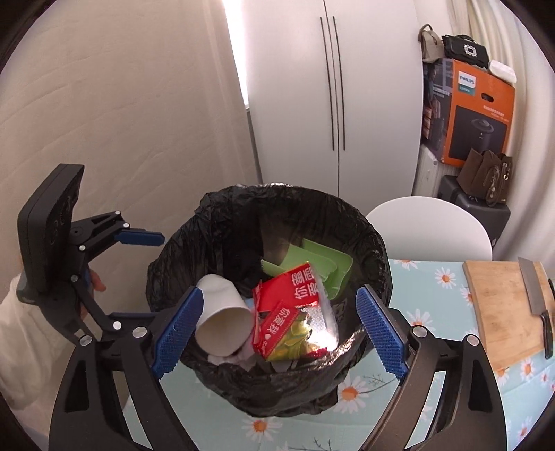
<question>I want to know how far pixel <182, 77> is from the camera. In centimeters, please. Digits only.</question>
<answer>53.1</answer>
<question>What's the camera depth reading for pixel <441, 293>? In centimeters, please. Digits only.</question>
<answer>30.3</answer>
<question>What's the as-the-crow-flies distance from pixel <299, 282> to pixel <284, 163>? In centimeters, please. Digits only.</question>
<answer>115.9</answer>
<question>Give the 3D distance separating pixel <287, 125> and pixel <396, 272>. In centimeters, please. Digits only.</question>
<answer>103.6</answer>
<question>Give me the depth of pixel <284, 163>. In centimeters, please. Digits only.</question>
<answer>129.1</answer>
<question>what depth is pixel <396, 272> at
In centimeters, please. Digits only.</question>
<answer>36.3</answer>
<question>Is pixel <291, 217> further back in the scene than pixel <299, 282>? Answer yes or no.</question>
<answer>Yes</answer>
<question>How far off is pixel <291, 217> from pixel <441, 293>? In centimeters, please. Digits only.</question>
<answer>32.3</answer>
